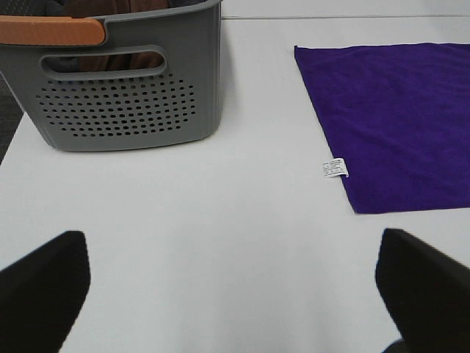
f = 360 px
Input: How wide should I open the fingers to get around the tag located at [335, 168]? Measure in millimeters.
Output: Best guess: 27 mm.
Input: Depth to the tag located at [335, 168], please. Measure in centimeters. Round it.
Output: It's 45 cm away.
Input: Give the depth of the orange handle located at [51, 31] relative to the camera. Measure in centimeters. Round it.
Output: 31 cm.
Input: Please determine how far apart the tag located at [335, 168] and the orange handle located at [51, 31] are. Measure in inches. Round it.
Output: Straight line: 13 in.
